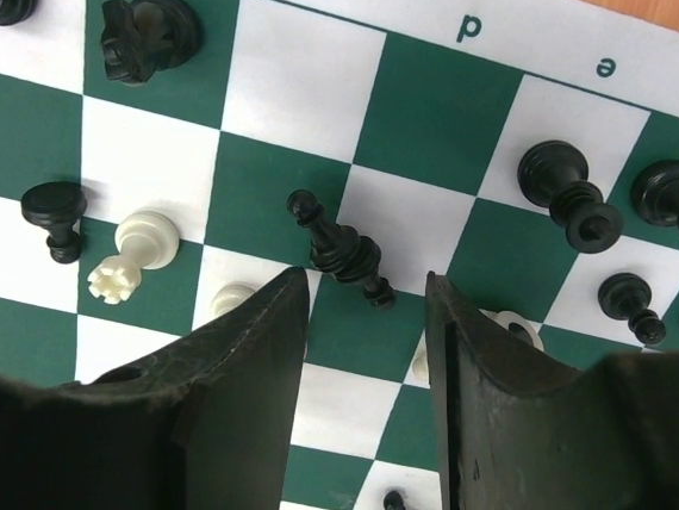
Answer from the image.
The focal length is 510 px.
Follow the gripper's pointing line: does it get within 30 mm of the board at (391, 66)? no
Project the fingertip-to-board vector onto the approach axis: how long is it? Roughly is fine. around 34 mm
